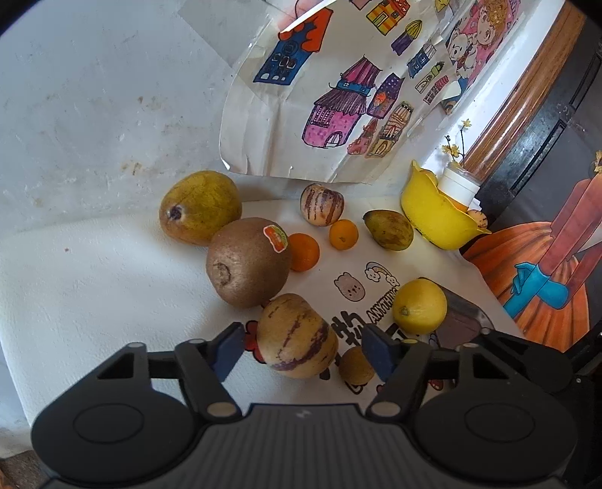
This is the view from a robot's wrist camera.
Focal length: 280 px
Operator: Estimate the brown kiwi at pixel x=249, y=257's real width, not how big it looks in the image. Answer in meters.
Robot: The brown kiwi at pixel x=249, y=257: about 0.05 m.
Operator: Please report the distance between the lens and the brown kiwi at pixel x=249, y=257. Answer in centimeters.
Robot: About 16 cm from the camera.
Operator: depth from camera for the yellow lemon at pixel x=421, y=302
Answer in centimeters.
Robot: Roughly 24 cm from the viewpoint.
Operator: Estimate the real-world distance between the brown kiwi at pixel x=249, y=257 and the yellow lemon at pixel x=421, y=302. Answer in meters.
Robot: About 0.17 m.
